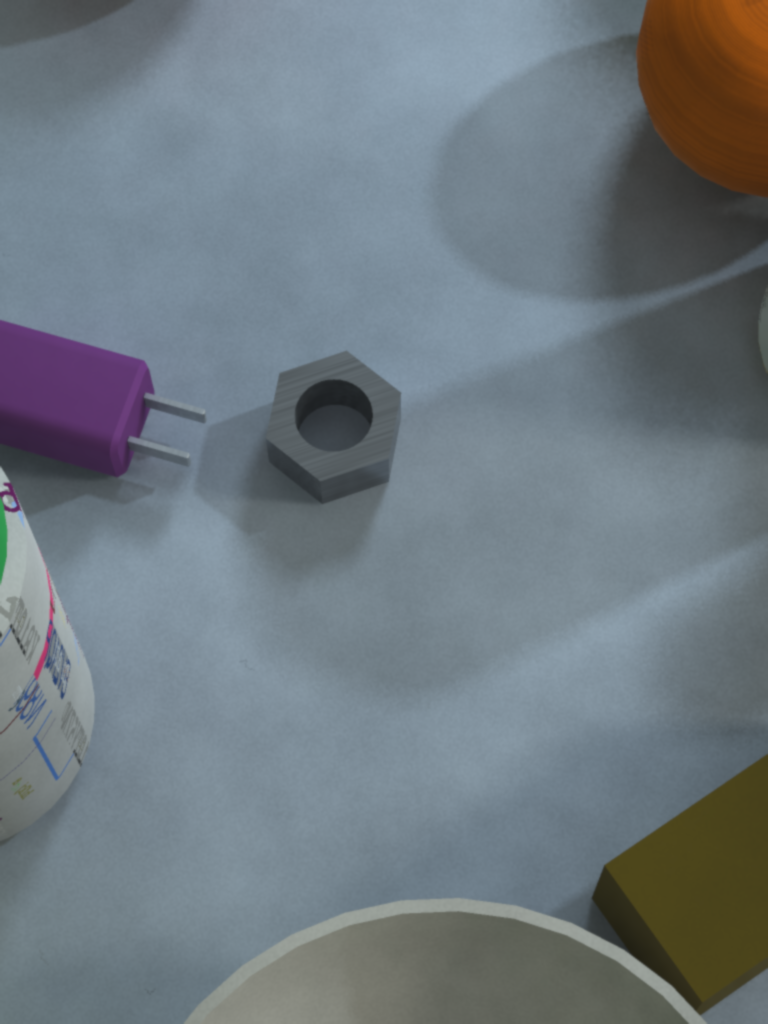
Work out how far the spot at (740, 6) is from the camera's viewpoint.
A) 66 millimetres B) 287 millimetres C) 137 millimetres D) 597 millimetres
D
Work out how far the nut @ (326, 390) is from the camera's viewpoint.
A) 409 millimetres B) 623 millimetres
B
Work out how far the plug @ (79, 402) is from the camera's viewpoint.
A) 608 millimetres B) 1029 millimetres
A
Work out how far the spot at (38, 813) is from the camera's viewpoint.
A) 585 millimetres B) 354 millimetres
A
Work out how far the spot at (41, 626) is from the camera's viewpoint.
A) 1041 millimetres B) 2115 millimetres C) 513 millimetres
C
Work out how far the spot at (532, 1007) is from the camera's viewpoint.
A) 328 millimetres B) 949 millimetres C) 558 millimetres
C
